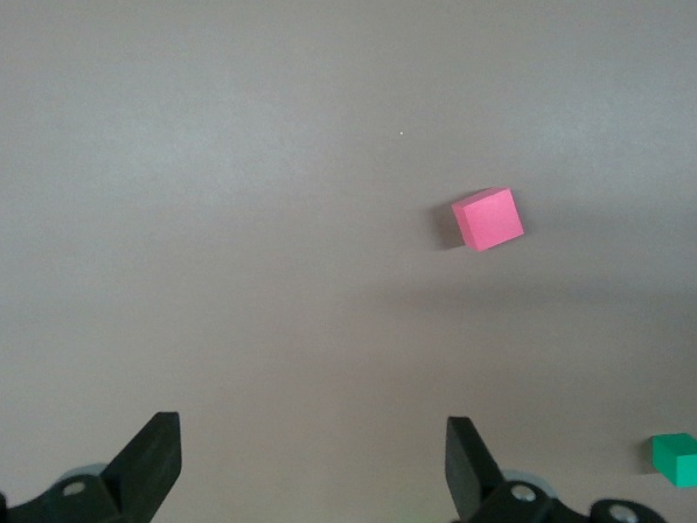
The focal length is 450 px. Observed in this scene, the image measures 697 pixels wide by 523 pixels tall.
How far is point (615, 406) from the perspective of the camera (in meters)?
0.65

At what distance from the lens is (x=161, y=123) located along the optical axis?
58.5cm

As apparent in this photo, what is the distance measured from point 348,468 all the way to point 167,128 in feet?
1.79

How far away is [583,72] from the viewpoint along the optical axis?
57.5 cm

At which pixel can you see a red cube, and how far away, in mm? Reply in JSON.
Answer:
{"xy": [487, 220], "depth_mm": 547}

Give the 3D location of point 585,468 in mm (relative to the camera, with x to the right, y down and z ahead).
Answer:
(355, 311, 671)

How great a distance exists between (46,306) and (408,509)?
611 millimetres

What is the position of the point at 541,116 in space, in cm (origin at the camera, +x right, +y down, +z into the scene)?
(24.7, -18.6, 58.4)

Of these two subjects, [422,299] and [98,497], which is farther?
[422,299]

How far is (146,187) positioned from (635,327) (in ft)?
2.29

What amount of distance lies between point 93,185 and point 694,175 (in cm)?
79.3

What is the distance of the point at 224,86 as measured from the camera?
0.58 metres

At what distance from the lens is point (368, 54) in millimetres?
571

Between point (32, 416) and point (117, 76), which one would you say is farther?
point (32, 416)

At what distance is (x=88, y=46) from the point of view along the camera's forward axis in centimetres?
56.8

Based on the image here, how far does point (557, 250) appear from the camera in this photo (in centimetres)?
61.4

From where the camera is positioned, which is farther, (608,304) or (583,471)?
(583,471)

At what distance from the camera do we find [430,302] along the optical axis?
24.68 inches
